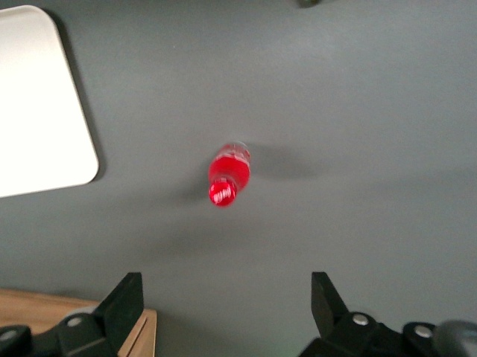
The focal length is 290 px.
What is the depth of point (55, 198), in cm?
47.7
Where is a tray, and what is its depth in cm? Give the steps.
Position in the image: (42, 103)
Edge pixels: (49, 16), (49, 190)
Apparent span = 190 - 16 = 174 px
Actual span ≈ 26.1 cm
Distance from the camera = focal length × actual span / apparent span = 290 × 26.1 / 174 = 43.5 cm
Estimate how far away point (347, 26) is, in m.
0.399
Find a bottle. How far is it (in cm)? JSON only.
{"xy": [227, 175], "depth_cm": 29.4}
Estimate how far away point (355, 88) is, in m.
0.422
